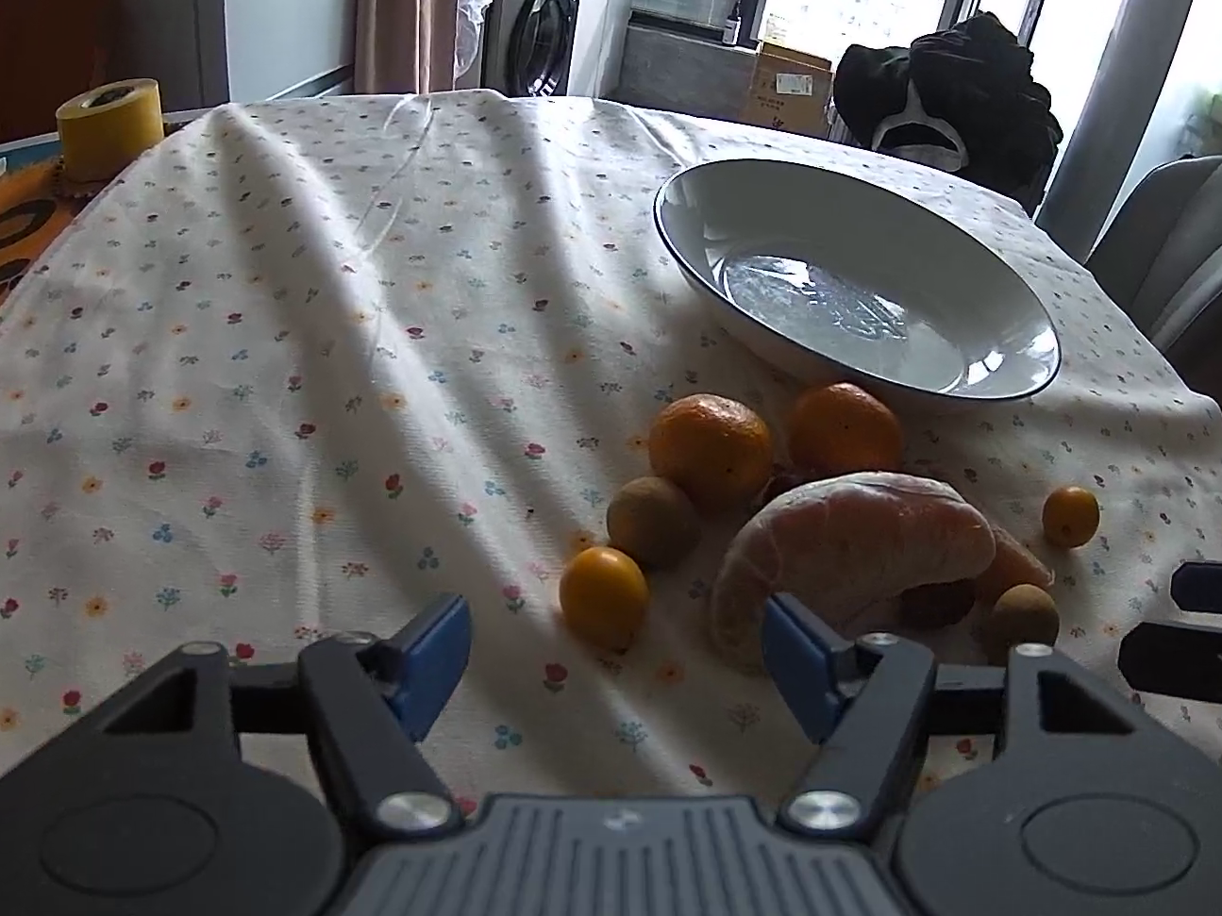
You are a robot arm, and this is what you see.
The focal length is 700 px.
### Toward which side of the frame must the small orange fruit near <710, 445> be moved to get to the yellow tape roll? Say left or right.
left

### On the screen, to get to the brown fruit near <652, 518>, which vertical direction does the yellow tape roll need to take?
down

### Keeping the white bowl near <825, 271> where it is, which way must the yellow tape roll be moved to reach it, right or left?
right

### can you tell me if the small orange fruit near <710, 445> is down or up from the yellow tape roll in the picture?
down

